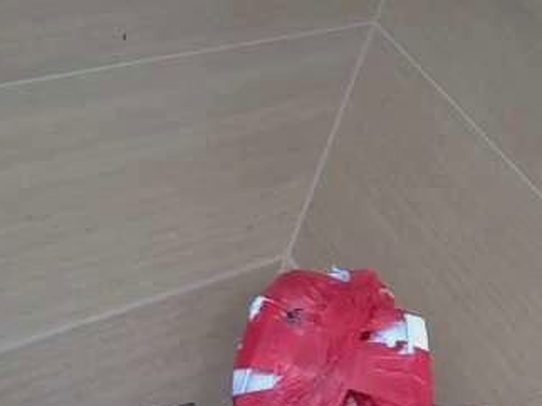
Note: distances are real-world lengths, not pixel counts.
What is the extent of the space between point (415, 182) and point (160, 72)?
0.462 ft

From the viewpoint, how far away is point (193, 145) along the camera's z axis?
1.036 ft

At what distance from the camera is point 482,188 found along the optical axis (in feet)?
1.081

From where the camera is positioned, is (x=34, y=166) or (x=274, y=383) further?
(x=34, y=166)

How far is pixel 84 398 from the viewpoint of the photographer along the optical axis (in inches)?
8.69

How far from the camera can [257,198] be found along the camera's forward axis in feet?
0.979

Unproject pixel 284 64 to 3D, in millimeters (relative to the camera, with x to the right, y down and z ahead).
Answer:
(8, -75, 372)

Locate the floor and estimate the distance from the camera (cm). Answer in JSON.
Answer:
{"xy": [4, 168], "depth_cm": 28.6}

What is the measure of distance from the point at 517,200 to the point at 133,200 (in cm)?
18.6

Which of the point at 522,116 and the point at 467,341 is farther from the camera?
the point at 522,116

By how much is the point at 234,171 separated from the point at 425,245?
0.306 ft

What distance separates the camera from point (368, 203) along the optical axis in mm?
309

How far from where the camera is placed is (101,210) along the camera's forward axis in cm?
27.9

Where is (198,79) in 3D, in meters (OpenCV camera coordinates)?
(-0.037, -0.063, 0.350)

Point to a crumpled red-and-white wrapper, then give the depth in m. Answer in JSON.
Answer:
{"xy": [336, 391], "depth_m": 0.181}

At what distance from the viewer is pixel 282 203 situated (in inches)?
11.79

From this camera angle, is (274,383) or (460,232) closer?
(274,383)

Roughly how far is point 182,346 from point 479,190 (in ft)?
0.564

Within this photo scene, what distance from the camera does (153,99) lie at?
0.333m
